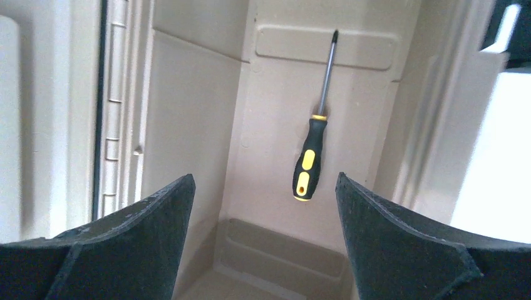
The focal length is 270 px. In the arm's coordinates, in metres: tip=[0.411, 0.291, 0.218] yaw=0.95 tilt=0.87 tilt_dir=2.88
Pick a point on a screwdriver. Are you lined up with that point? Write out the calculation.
Screwdriver: pixel (307, 172)
Going straight down, the gripper lands at: (326, 150)
Gap right in the image: about -0.016 m
Gap up in the image: about -0.024 m
Image right, in the arm's axes = (cos(yaw), sin(yaw)) = (cos(0.95), sin(0.95)) = (0.582, 0.813)
Image up, in the arm's axes = (-sin(yaw), cos(yaw)) = (-0.813, 0.582)
Move = gap right * image right + gap up * image up = -0.016 * (0.582, 0.813) + (-0.024) * (-0.813, 0.582) = (0.010, -0.027) m
Goal = tip + move = (0.411, 0.291) + (0.010, -0.027) = (0.421, 0.264) m
Length of the move = sqrt(0.010^2 + (-0.027)^2) = 0.029 m
Lined up (within 0.02 m)? 0.029 >= 0.02, so no
